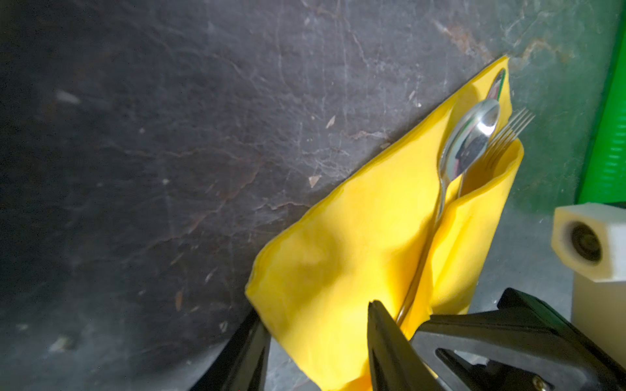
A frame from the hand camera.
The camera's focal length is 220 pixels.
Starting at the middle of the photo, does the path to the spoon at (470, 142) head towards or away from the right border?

towards

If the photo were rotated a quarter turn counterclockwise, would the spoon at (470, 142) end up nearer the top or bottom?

top

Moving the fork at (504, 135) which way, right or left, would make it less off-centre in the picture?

left

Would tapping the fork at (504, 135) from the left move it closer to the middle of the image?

no

